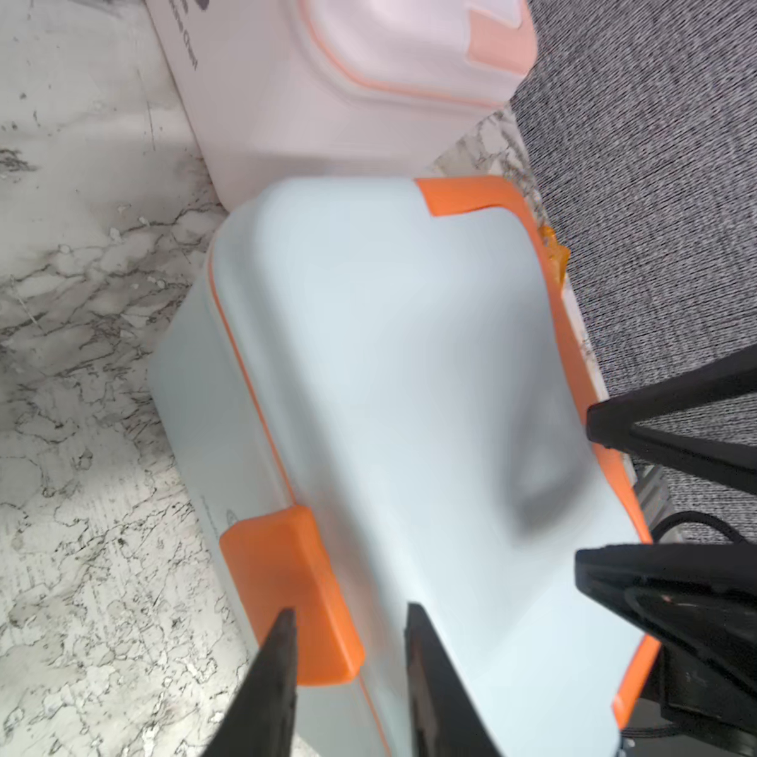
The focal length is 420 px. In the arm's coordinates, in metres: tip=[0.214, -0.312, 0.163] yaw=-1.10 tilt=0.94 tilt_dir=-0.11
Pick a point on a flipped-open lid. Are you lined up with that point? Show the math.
Flipped-open lid: pixel (453, 51)
Going straight down, the gripper lands at: (310, 614)
Error right in the image ≈ 0.065 m
Error up in the image ≈ 0.211 m
Image right, in the arm's axes = (cos(yaw), sin(yaw)) = (cos(-1.10), sin(-1.10)) = (0.454, -0.891)
Image up, in the arm's axes = (-sin(yaw), cos(yaw)) = (0.891, 0.454)
Move = error right · image right + error up · image up = 0.065 · (0.454, -0.891) + 0.211 · (0.891, 0.454) = (0.218, 0.038) m
Goal = tip + move = (0.214, -0.312) + (0.218, 0.038) = (0.432, -0.274) m
Length of the move = √(0.218² + 0.038²) = 0.221 m
Lined up (within 0.02 m)? 0.221 ≥ 0.02, so no
